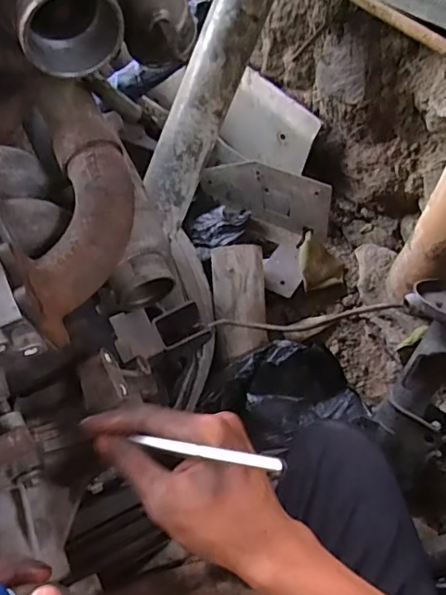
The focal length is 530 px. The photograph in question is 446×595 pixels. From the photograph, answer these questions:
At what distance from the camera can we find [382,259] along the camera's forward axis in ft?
2.875

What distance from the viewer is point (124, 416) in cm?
32.4

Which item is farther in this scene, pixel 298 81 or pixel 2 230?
pixel 298 81

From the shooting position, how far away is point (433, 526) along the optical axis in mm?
765

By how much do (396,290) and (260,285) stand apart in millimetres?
211

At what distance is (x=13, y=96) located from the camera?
41.7cm

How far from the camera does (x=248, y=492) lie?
0.309 meters

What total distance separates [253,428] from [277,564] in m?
0.515

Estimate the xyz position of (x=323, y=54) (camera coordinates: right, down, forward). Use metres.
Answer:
(0.155, -0.374, 0.815)

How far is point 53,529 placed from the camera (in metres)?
0.374

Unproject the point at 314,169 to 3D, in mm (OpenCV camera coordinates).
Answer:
(167, -232, 963)

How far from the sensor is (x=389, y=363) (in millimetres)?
864

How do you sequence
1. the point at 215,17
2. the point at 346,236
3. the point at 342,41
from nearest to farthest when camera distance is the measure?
the point at 215,17 → the point at 342,41 → the point at 346,236

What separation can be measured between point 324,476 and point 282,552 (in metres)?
0.333

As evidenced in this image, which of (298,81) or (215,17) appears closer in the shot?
(215,17)

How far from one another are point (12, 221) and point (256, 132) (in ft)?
2.103

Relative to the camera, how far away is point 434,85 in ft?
2.415

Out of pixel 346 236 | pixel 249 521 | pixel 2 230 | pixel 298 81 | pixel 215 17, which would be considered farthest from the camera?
pixel 346 236

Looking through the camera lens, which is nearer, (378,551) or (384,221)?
(378,551)

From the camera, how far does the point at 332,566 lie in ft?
1.041

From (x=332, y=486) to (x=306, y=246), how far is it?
0.428 m

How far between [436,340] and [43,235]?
500 millimetres

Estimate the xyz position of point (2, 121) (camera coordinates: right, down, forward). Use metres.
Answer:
(-0.174, -0.139, 0.422)
